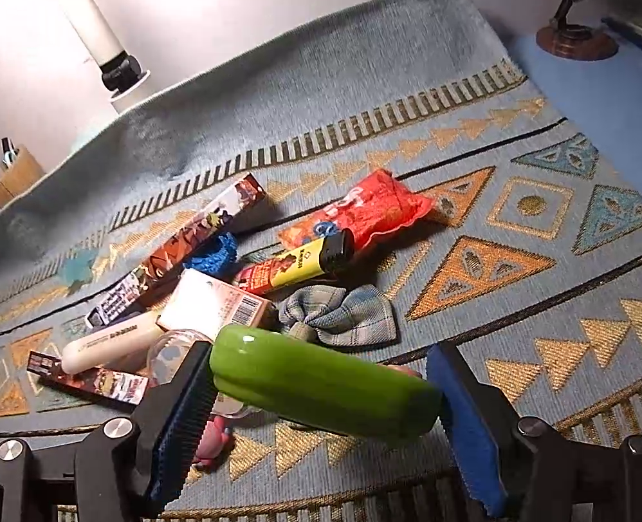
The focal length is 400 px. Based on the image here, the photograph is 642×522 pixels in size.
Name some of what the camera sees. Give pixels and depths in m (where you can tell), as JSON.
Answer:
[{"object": "yellow-and-black lighter", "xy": [300, 270], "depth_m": 0.220}, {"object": "green timer", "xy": [325, 392], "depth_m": 0.094}, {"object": "red snack packet", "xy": [374, 207], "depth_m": 0.232}, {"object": "white tube", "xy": [110, 344], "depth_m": 0.232}, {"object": "rug", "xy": [541, 408]}, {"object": "plaid bow", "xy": [341, 315], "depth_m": 0.202}]

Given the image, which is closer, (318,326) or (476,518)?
(476,518)

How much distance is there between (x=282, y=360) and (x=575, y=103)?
0.310 m

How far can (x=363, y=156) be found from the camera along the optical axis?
298 millimetres

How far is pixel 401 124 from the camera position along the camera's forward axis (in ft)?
0.998

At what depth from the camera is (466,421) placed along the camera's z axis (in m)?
0.086

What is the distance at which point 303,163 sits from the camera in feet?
1.031

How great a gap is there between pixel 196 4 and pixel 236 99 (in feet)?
0.363

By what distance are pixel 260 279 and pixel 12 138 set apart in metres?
0.402

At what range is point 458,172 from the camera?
25.4 centimetres

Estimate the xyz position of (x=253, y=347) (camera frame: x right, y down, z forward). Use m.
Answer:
(-0.017, 0.021, 0.096)

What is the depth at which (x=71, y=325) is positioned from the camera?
30.3 centimetres

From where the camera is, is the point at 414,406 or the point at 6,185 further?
the point at 6,185

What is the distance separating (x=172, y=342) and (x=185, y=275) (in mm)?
45

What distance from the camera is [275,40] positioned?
291mm

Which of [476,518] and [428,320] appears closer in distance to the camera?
[476,518]

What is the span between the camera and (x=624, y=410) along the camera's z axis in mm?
129

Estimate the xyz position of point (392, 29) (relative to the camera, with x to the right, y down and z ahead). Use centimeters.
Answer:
(6.2, -19.8, 29.6)
